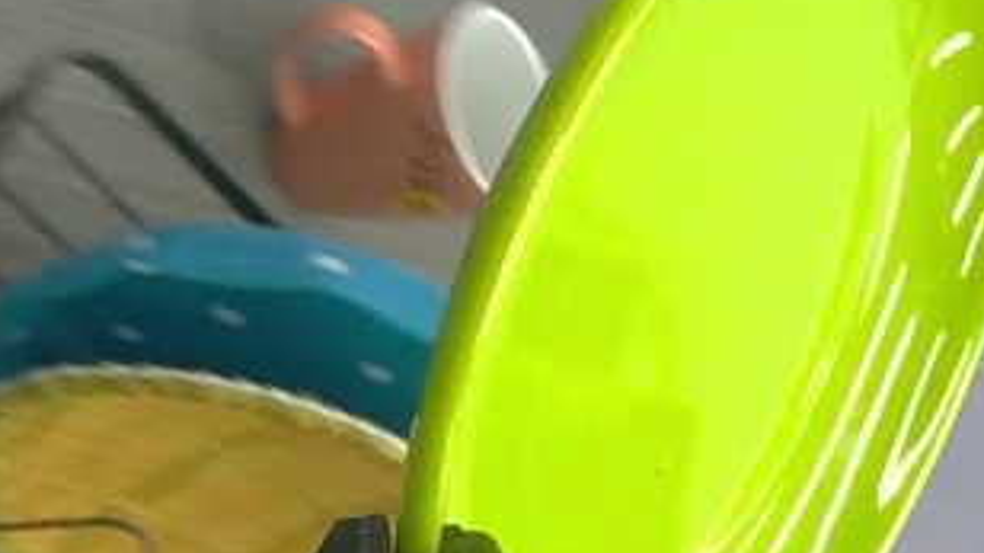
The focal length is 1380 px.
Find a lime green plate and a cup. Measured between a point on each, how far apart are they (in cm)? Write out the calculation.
Lime green plate: at (730, 279), depth ≈ 19.5 cm
Cup: at (391, 129), depth ≈ 54.3 cm
Offset across the image ≈ 9.8 cm
Depth offset = 54.3 - 19.5 = 34.8 cm
Distance = √(offset across the image² + depth offset²) = √(9.8² + 34.8²) = 36.2 cm
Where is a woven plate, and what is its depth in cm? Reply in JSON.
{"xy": [148, 487], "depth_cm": 40.5}
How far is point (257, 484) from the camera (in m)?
0.40
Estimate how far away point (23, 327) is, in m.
0.38
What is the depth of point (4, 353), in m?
0.38
